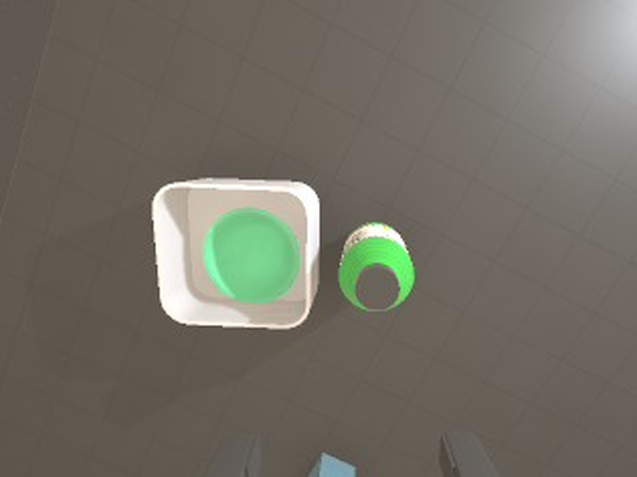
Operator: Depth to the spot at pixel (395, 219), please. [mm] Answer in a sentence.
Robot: The distance between the lens and the spot at pixel (395, 219) is 397 mm.
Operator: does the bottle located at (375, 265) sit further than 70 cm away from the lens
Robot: No.
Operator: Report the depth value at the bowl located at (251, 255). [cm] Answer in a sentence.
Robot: Looking through the camera, the bowl located at (251, 255) is about 40.9 cm away.
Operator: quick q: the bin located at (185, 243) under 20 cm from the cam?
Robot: No.
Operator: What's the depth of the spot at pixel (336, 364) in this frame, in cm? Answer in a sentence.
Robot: From the lens, the spot at pixel (336, 364) is about 42.8 cm away.
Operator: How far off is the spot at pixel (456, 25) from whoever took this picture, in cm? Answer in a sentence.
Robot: The spot at pixel (456, 25) sits 36.6 cm from the camera.
